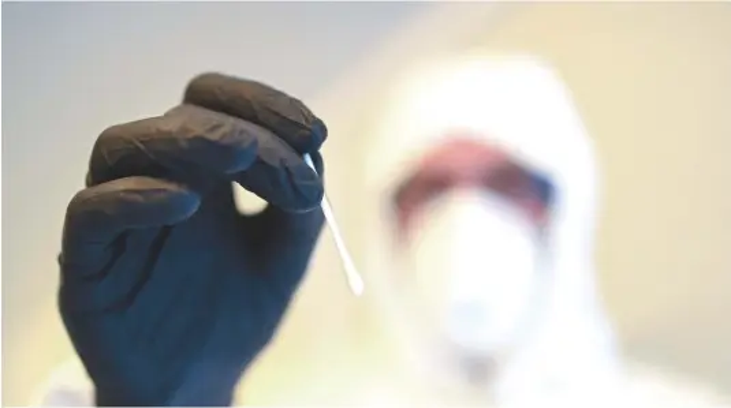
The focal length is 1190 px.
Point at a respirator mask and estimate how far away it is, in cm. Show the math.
Pixel: (470, 276)
Endpoints: (462, 363), (478, 190)
Apparent size = √((478 - 462)² + (363 - 190)²) = 174 px
True size ≈ 15.0 cm
Depth = focal length × true size / apparent size = 1190 × 15.0 / 174 = 102.6 cm
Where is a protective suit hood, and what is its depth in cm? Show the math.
Pixel: (534, 145)
Endpoints: (442, 60), (589, 393)
Apparent size = √((589 - 442)² + (393 - 60)²) = 364 px
True size ≈ 32.9 cm
Depth = focal length × true size / apparent size = 1190 × 32.9 / 364 = 107.6 cm
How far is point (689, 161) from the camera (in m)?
1.13
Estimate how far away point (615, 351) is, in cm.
110.5
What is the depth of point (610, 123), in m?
1.14
